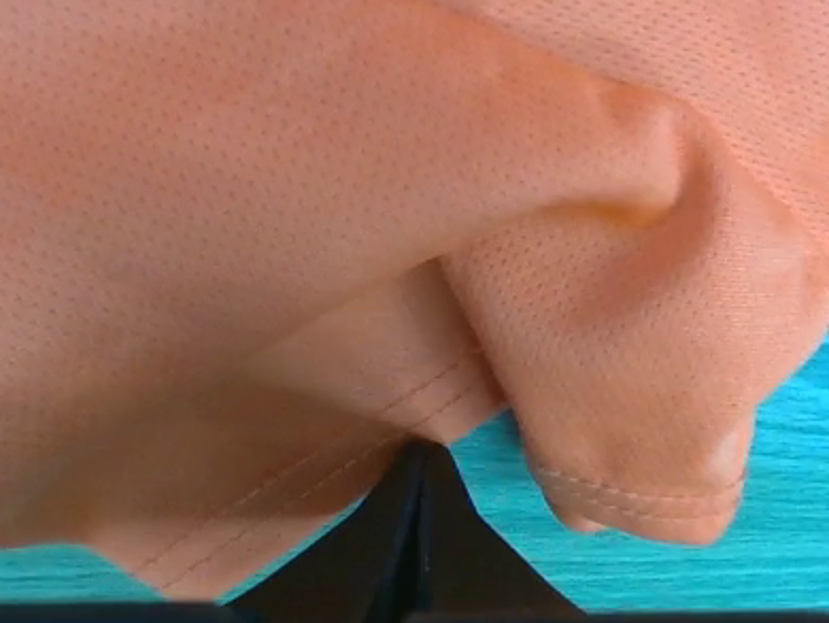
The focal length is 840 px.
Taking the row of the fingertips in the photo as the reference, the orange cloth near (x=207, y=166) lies above it.
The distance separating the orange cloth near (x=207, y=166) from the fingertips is 3 inches.
